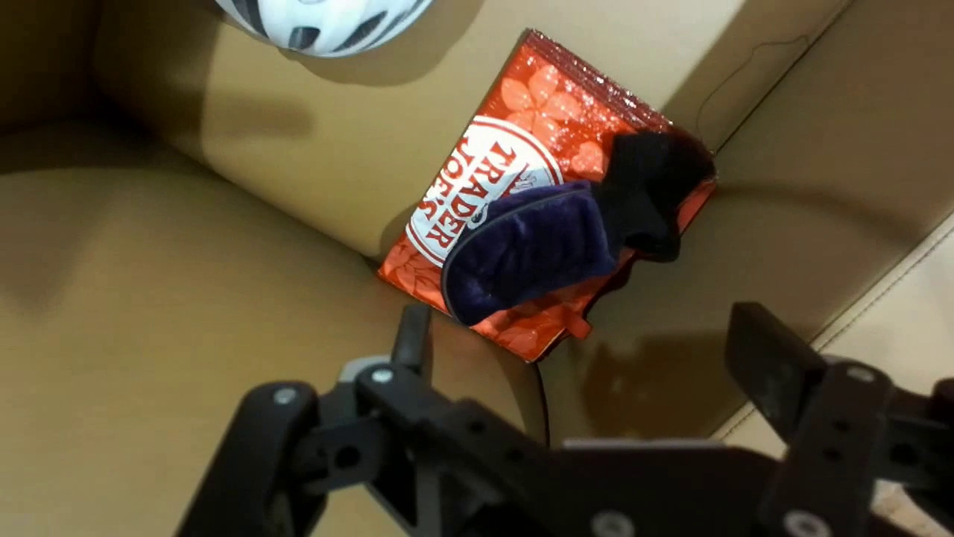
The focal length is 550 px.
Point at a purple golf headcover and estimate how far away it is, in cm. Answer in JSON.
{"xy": [548, 239], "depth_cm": 44.2}
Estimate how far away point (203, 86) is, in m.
0.497
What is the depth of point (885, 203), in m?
0.327
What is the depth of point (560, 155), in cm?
48.3
